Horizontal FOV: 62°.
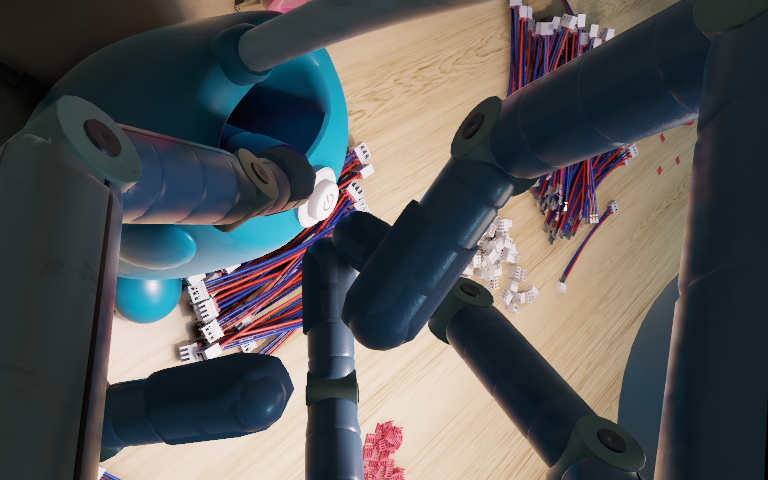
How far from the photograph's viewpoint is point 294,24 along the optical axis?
15.9 centimetres

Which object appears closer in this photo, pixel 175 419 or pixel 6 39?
pixel 175 419

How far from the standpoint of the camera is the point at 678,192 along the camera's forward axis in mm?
720

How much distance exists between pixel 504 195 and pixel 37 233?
0.231ft

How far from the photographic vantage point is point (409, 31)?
42.2 centimetres

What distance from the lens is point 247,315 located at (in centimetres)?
32.6

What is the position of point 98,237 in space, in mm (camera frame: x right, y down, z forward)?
(-30, 0, 68)

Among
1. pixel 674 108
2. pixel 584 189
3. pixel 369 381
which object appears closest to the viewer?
pixel 674 108

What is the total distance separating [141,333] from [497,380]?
0.219 metres

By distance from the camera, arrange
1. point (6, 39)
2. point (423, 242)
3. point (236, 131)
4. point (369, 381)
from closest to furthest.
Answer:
point (423, 242) → point (236, 131) → point (6, 39) → point (369, 381)

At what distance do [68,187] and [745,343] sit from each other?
0.066 m

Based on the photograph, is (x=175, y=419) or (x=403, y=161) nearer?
(x=175, y=419)

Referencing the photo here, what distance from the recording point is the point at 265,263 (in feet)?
1.081

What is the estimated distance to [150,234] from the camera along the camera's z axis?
0.211 metres

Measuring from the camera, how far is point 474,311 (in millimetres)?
147

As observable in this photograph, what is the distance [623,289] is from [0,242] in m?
0.638

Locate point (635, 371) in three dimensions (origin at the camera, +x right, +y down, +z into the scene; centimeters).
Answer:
(6.2, 3.2, 15.8)

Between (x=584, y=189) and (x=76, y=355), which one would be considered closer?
(x=76, y=355)

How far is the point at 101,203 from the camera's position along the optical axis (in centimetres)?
7.2

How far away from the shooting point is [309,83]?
22.5 cm

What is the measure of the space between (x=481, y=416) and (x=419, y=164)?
0.198 metres

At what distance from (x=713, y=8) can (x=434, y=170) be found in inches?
14.74

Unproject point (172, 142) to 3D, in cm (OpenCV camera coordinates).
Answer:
(-3.4, -1.5, 10.2)
